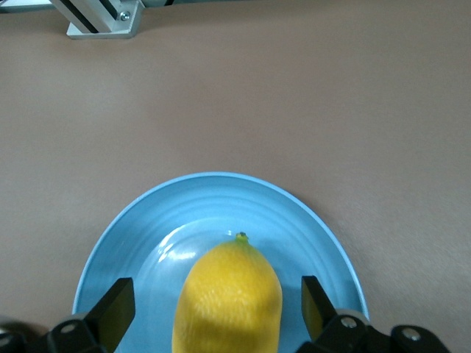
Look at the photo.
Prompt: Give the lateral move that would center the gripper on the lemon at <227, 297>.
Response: right by 0.006 meters

